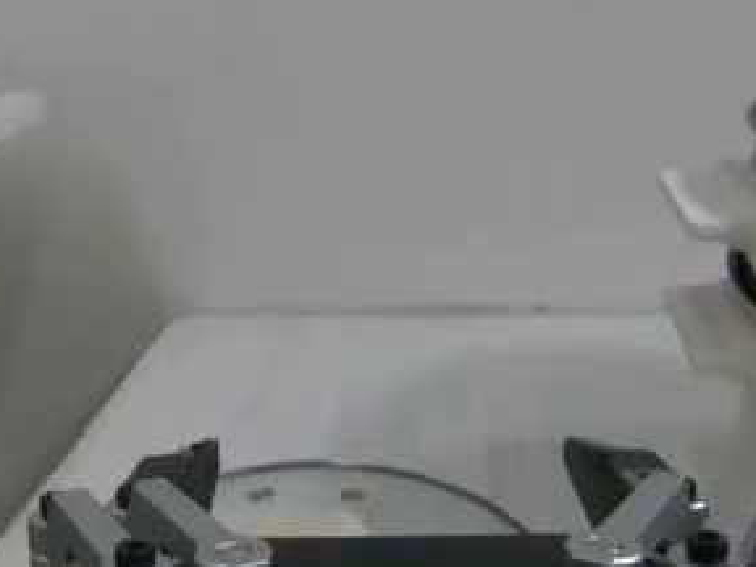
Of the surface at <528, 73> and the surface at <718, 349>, the surface at <718, 349> is lower.
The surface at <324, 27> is twenty-four centimetres above the tabletop.
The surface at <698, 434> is zero centimetres above the tabletop.
